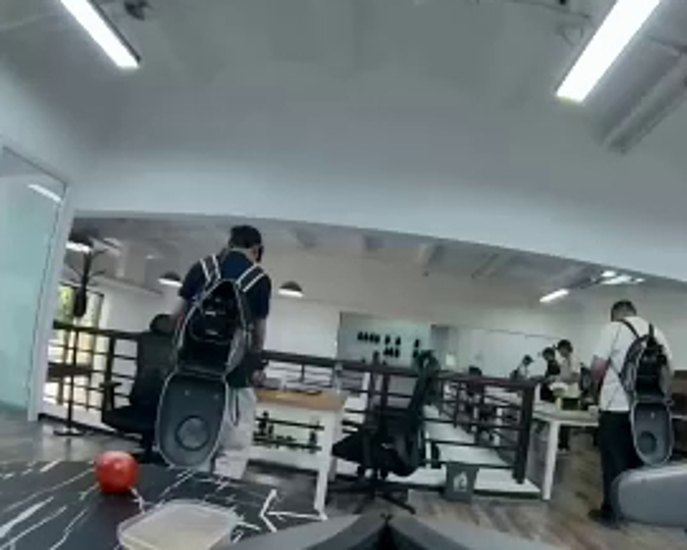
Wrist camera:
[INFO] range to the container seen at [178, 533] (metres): 0.51
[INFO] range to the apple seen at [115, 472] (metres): 0.62
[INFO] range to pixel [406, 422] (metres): 2.31
